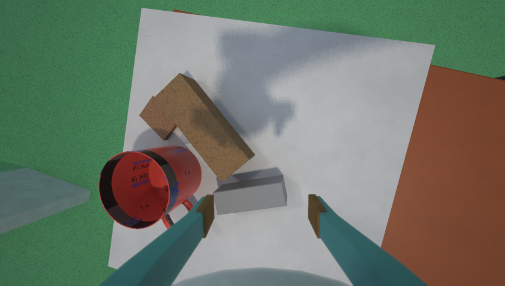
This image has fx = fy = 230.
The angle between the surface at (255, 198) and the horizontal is 0°.
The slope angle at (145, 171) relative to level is 88°.
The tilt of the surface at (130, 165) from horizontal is 89°.
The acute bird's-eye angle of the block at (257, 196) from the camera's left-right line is 11°.
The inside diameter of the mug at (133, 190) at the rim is 3.6 inches.
